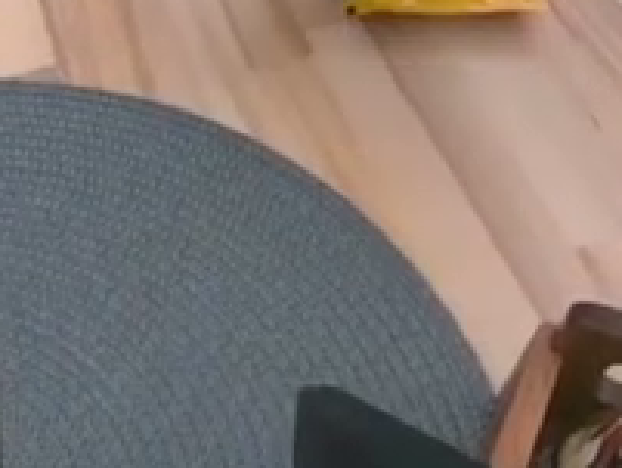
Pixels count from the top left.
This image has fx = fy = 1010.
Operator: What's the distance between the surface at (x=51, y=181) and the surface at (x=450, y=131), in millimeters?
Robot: 145 millimetres
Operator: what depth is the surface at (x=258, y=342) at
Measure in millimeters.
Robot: 328 millimetres
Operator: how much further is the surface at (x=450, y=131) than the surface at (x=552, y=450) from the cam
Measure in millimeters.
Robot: 108 millimetres
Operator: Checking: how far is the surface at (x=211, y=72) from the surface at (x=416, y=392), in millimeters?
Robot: 150 millimetres
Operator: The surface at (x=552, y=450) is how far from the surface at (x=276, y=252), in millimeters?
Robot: 113 millimetres
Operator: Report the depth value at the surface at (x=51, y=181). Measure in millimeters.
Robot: 359 millimetres
